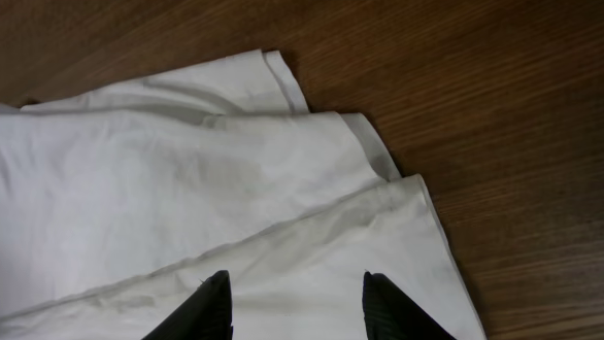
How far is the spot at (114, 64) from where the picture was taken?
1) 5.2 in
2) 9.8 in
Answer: 2
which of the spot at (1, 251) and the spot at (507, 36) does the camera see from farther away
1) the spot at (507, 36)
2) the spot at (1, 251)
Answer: 2
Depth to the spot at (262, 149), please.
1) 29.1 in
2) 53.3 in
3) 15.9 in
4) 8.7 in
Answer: 4
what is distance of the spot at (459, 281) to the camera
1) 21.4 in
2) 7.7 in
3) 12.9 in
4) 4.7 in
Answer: 2
